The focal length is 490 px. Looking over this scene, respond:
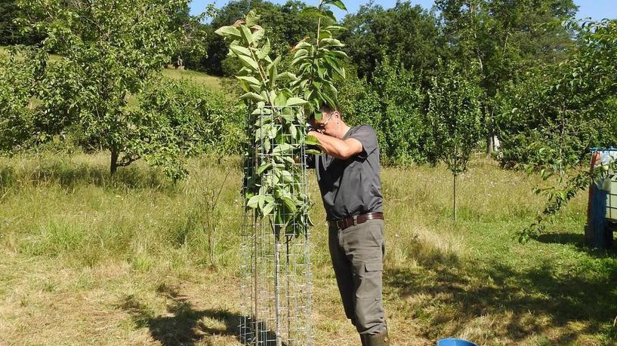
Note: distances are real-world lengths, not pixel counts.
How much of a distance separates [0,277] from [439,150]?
7757 millimetres

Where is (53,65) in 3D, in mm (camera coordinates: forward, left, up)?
(7409, 3835, 1616)

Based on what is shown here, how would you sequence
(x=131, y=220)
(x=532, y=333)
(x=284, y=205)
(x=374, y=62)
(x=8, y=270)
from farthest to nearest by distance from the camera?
1. (x=374, y=62)
2. (x=131, y=220)
3. (x=8, y=270)
4. (x=532, y=333)
5. (x=284, y=205)

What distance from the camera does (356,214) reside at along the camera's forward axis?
332 cm

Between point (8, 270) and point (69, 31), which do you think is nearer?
point (8, 270)

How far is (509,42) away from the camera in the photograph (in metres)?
23.4

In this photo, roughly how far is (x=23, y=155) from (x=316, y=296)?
608 centimetres

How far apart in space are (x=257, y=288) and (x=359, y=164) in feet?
3.45

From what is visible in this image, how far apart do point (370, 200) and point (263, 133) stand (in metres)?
0.94

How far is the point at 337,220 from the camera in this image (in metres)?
3.39

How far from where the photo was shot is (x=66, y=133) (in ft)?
29.3

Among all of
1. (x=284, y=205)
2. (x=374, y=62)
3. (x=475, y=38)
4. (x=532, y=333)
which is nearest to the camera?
(x=284, y=205)

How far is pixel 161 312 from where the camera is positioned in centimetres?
477

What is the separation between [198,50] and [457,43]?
3087 cm

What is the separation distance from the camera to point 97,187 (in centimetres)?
804

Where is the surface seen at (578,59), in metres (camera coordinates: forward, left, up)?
(3.86, -2.12, 0.90)

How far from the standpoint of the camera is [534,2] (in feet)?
75.1

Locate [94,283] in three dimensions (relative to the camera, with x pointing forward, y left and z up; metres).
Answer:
(5.32, 2.31, -1.19)

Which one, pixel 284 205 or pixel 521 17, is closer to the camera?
pixel 284 205

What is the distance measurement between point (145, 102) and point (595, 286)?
7.00 m

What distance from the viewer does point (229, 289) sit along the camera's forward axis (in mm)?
5468

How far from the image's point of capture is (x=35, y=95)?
751cm

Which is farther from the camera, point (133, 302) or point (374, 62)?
point (374, 62)
